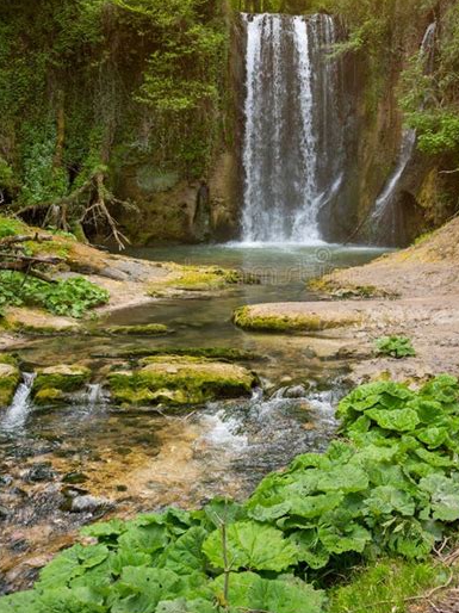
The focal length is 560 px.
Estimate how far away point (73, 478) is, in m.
3.939
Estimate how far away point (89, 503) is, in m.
3.617
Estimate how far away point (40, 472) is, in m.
4.000
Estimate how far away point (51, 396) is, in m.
5.320
